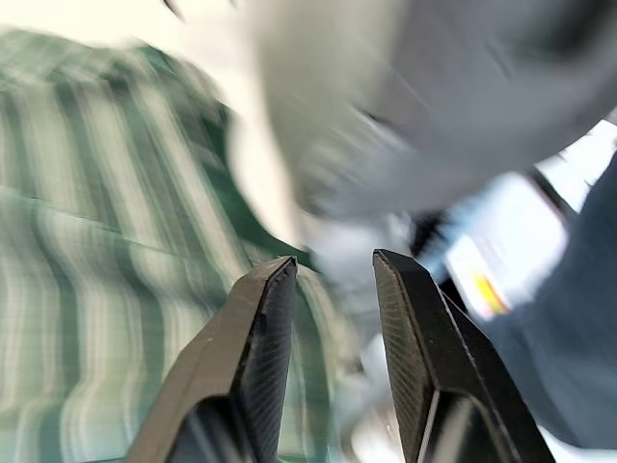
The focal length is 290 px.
Input: What depth does the camera see pixel (272, 306) at?
a. 30 cm
b. 15 cm
c. 61 cm
d. 7 cm
Output: d
Input: What's the camera's distance to pixel (274, 416)?
a. 2 cm
b. 7 cm
c. 4 cm
d. 3 cm
Output: b
Input: In the actual world, pixel (274, 416) is how far from pixel (272, 306)? Roughly is fine.
Output: 3 cm
Input: Which one's nearer, pixel (251, 330) or pixel (550, 29)?
a. pixel (251, 330)
b. pixel (550, 29)
Output: a
Input: Pixel (229, 346) from pixel (425, 317), distance?
a. 3 cm
b. 4 cm
c. 7 cm
d. 10 cm
Output: b
Input: How far does pixel (425, 317) lie from the point of view of this shot?
a. 6 cm
b. 4 cm
Output: a
Input: distance camera pixel (440, 340)
a. 17 cm
b. 10 cm
c. 6 cm
Output: c
